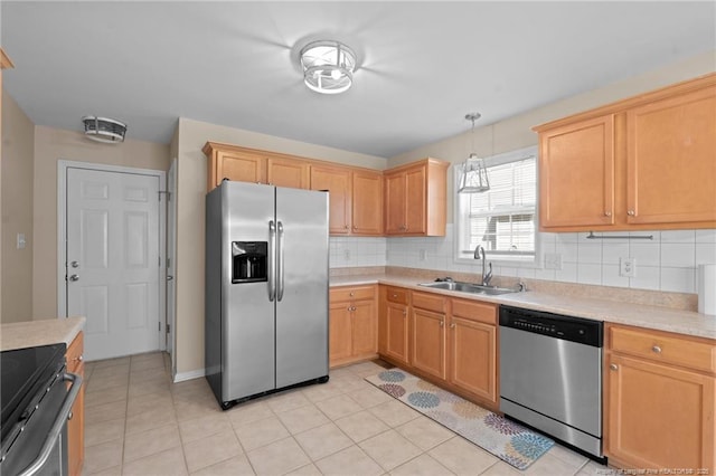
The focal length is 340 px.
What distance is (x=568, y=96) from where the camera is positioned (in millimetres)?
2668

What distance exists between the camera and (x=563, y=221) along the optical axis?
2455mm

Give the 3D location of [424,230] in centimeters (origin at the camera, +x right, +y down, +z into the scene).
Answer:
(73, -8, 368)

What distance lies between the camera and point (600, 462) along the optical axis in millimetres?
1994

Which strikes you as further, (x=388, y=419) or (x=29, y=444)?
(x=388, y=419)

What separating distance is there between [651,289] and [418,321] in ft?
5.75

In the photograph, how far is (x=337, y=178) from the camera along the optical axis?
392cm

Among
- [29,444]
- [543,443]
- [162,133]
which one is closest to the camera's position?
[29,444]

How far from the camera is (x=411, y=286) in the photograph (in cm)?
329

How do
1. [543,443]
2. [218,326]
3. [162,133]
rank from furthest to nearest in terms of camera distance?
[162,133], [218,326], [543,443]

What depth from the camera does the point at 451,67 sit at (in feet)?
7.39

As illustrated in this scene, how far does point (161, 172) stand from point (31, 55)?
197cm

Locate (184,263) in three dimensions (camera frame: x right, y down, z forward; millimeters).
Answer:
(-1670, 242, 3217)

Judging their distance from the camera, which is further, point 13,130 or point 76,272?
point 76,272

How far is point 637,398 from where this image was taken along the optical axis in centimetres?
184

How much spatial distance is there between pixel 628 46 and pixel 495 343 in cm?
210

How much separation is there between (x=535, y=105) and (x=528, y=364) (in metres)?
2.10

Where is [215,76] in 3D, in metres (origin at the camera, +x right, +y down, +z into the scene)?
(-1.01, -1.14, 2.37)

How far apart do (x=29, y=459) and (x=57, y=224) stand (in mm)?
3500

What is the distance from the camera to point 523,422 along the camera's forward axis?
7.84 feet

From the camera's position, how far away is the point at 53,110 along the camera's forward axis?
9.73 ft

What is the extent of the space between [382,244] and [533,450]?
9.58ft

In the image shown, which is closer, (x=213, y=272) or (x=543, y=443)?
(x=543, y=443)
